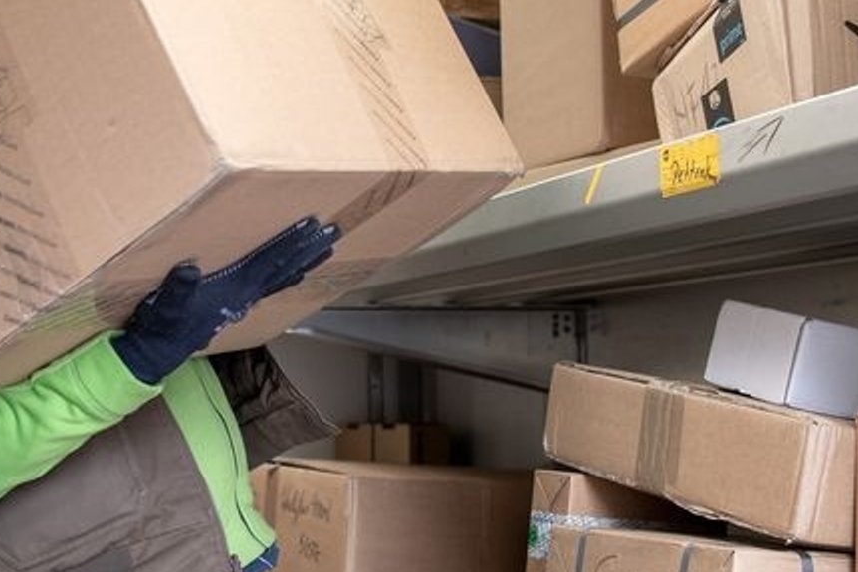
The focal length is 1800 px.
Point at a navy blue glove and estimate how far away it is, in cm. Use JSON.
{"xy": [217, 299], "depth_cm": 167.2}
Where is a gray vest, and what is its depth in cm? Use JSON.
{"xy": [50, 517], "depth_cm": 193.8}
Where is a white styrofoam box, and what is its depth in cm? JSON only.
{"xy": [829, 365], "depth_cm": 178.2}
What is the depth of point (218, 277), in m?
1.680
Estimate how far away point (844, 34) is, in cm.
165.8
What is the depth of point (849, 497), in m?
1.718
